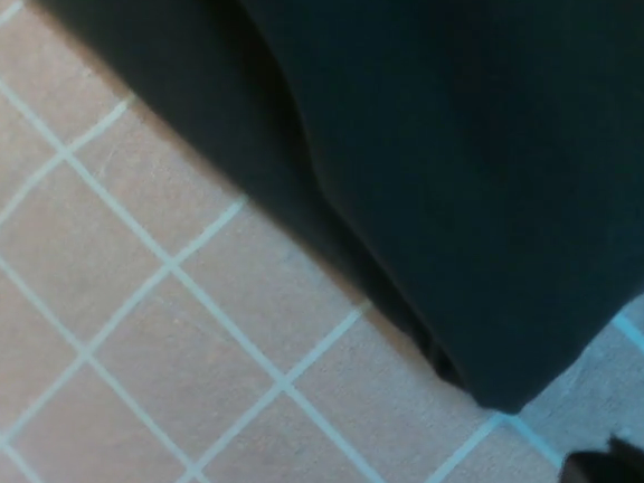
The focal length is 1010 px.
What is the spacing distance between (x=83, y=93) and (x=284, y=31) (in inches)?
2.86

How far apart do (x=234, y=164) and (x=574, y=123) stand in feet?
0.311

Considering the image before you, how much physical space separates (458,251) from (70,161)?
12.2cm

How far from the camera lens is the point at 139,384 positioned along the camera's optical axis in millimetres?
300

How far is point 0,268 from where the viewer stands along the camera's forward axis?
1.009 ft

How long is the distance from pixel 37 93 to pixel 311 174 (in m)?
0.091

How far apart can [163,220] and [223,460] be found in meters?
0.073

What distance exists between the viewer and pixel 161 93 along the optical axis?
0.980 feet

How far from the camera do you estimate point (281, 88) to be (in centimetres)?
28.5

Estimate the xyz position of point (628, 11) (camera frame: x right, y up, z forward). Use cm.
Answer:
(7.8, 5.9, 26.8)

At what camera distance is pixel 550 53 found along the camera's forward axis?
0.270 meters

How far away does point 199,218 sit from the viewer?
302 mm

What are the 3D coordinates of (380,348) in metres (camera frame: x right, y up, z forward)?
(0.017, -0.031, 0.293)

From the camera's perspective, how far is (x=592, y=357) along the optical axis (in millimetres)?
286

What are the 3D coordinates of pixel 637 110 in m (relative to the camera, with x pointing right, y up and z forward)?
(0.081, 0.034, 0.267)

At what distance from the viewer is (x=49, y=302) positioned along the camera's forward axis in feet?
1.001

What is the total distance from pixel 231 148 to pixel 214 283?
4.0cm

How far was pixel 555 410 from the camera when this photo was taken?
0.939 feet
